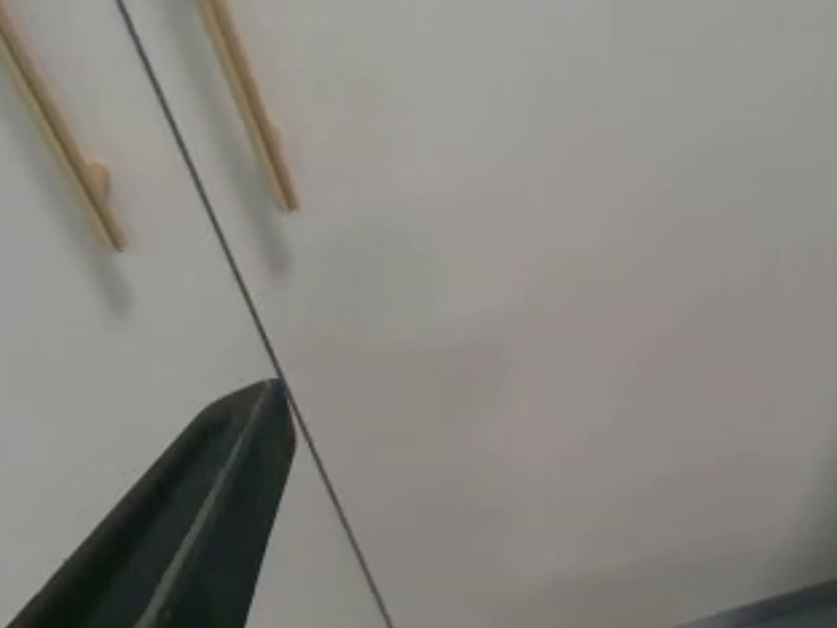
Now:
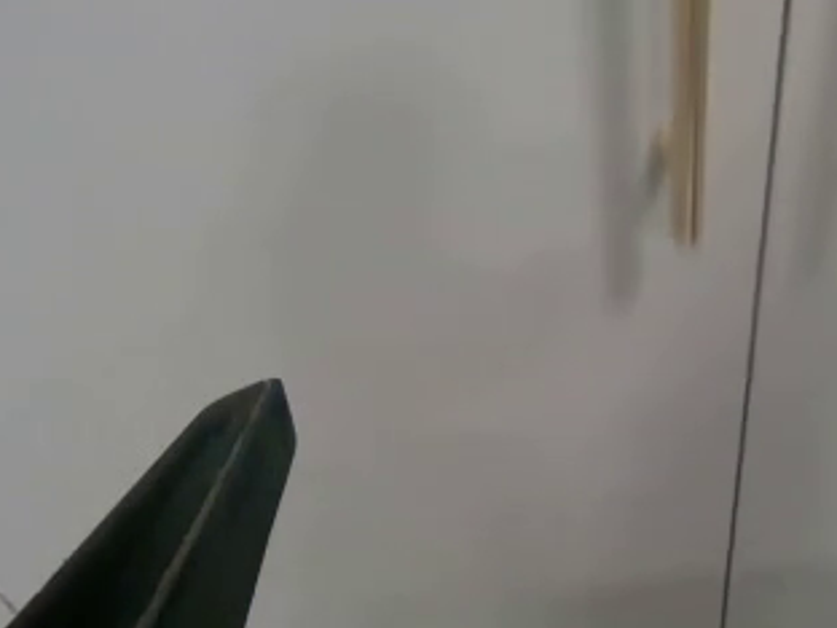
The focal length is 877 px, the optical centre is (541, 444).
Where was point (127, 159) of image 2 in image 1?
out of view
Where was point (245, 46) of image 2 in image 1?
out of view
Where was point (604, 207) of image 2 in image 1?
[40, 212]
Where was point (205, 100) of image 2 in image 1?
out of view
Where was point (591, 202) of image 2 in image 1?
[26, 208]
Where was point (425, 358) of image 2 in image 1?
out of view
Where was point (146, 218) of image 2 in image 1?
out of view
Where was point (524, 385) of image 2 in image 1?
[41, 367]
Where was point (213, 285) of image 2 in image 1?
out of view
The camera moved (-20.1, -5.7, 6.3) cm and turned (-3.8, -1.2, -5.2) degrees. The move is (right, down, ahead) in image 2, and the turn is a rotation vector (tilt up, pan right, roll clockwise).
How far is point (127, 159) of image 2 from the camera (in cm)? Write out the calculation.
In image 1: out of view, so can't triangulate
Estimated depth: about 25.4 cm
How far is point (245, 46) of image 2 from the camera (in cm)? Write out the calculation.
In image 1: out of view, so can't triangulate
Estimated depth: about 23.5 cm
